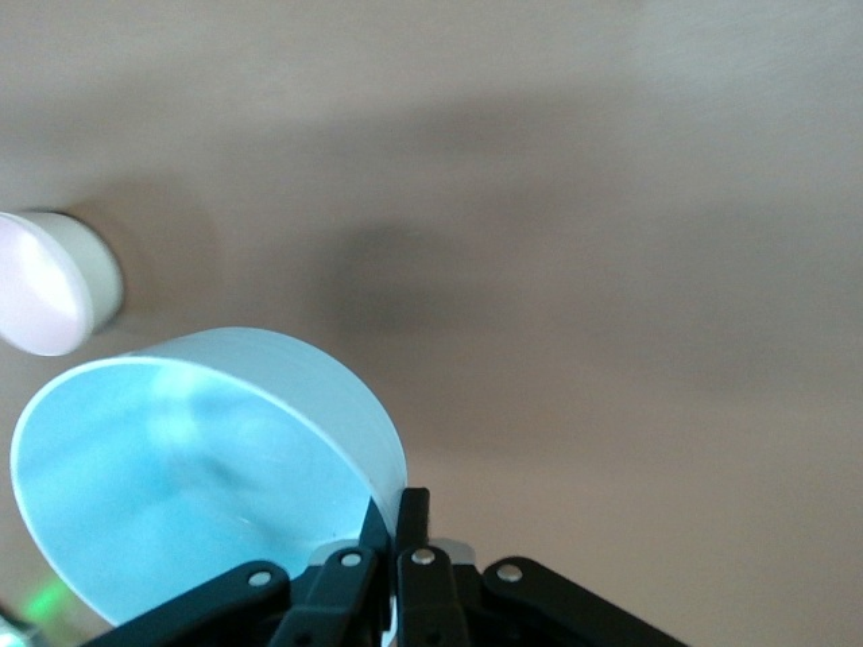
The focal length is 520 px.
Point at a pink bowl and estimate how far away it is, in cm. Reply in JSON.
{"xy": [41, 276], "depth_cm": 41.3}
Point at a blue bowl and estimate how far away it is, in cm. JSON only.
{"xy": [190, 472], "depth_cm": 18.5}
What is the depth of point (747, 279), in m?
0.29
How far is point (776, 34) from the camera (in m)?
0.25
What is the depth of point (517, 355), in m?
0.36
